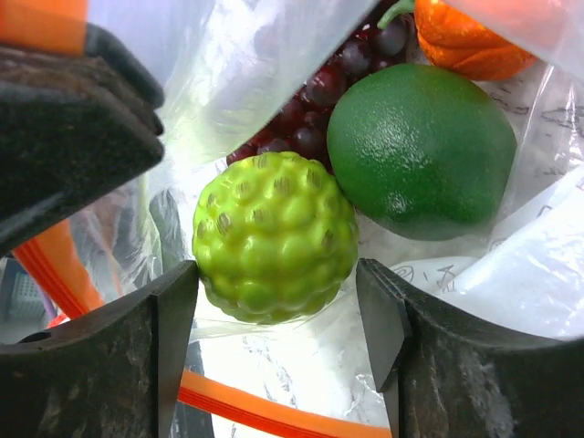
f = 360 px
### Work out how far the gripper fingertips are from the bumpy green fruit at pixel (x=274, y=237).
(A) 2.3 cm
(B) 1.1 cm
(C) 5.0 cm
A

